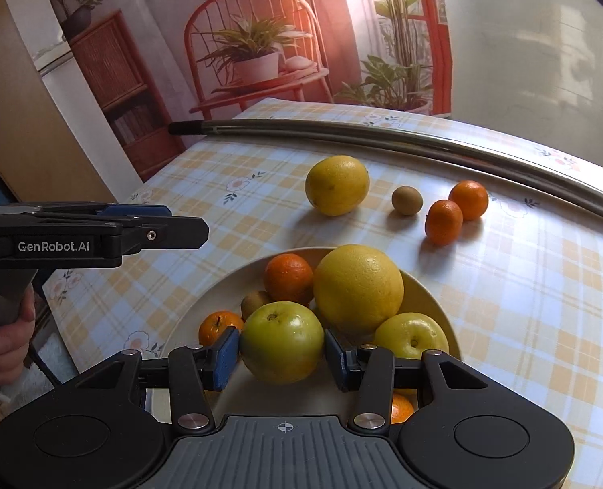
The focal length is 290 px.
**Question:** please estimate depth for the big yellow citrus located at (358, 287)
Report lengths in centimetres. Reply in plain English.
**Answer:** The big yellow citrus located at (358, 287) is at a depth of 16.8 cm.

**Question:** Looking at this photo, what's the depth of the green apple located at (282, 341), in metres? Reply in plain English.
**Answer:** Measured from the camera, the green apple located at (282, 341) is 0.118 m away.

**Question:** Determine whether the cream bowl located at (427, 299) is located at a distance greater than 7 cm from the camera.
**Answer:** Yes

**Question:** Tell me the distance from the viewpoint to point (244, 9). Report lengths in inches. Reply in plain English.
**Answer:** Seen from the camera, point (244, 9) lies at a depth of 26.4 in.

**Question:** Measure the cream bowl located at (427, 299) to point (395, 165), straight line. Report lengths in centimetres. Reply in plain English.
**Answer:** Straight-line distance, the cream bowl located at (427, 299) to point (395, 165): 20.3 cm.

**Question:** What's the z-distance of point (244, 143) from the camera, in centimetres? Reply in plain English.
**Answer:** From the lens, point (244, 143) is about 45.4 cm away.

